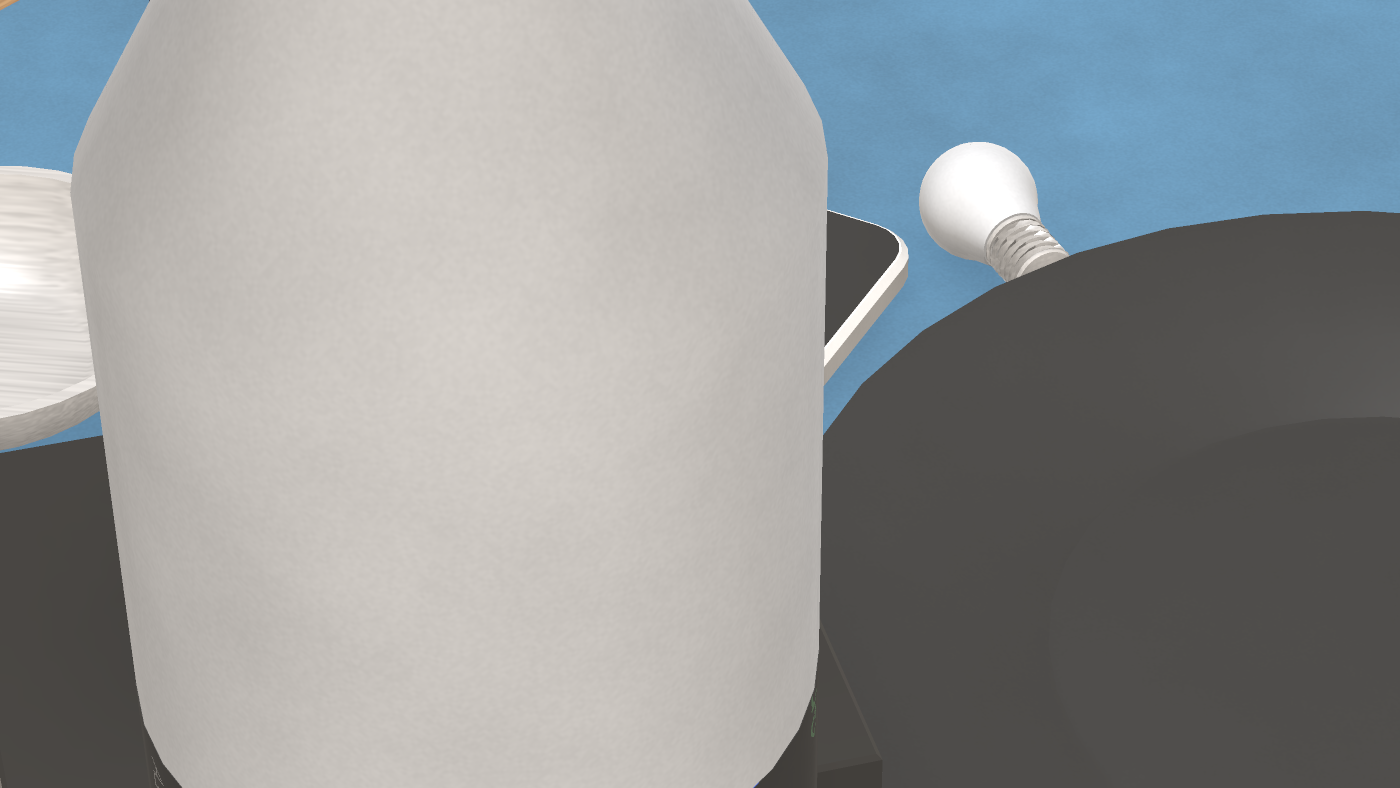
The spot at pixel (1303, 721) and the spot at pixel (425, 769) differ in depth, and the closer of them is the spot at pixel (425, 769).
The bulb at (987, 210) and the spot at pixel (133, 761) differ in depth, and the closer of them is the spot at pixel (133, 761).
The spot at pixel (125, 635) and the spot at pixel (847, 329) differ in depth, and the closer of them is the spot at pixel (125, 635).
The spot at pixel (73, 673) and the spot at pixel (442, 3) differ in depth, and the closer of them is the spot at pixel (442, 3).
